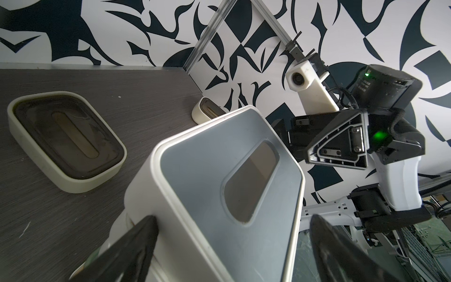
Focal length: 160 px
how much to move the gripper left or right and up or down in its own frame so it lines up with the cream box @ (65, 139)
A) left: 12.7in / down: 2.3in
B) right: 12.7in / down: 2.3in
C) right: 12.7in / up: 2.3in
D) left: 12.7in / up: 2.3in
A)
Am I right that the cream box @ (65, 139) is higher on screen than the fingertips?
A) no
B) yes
B)
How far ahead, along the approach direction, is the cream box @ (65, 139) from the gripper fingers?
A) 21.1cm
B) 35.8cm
A)
